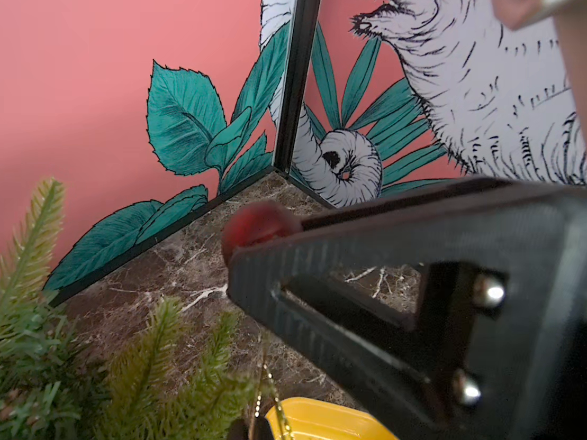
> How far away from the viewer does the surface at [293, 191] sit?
The depth is 764 millimeters.
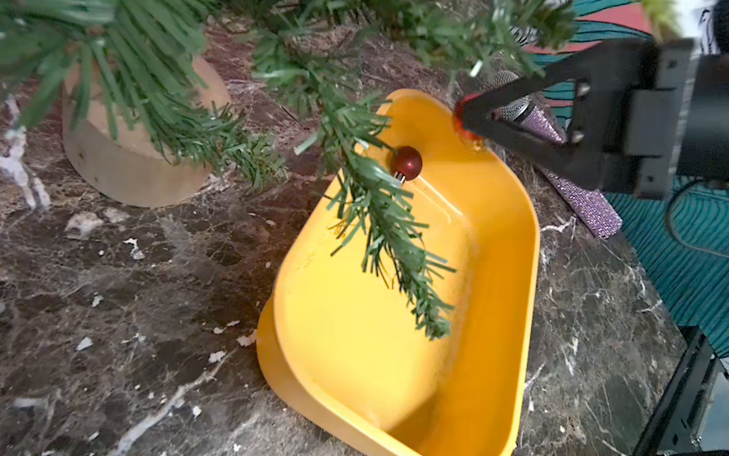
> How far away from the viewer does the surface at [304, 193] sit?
The depth is 314 millimeters.
